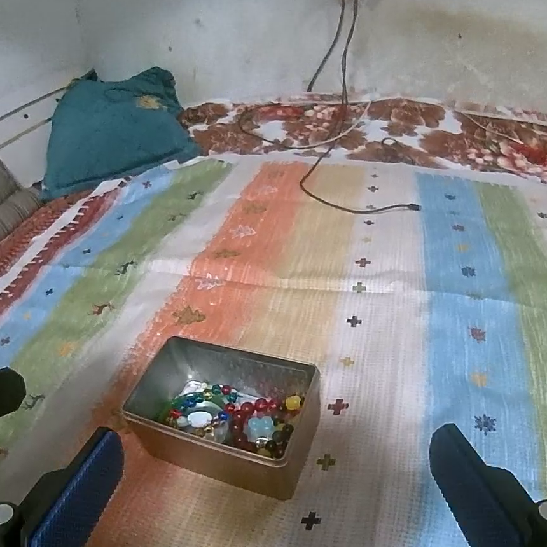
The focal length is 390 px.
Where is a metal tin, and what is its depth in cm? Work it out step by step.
Location: (182, 359)
Endpoints: (202, 474), (240, 350)
Apparent size = √((240 - 202)² + (474 - 350)²) = 130 px
Real size ≈ 11.0 cm
Depth = focal length · real size / apparent size = 390 · 11.0 / 130 = 33.0 cm
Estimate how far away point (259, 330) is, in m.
0.442
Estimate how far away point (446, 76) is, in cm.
84.7
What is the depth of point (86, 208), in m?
0.738
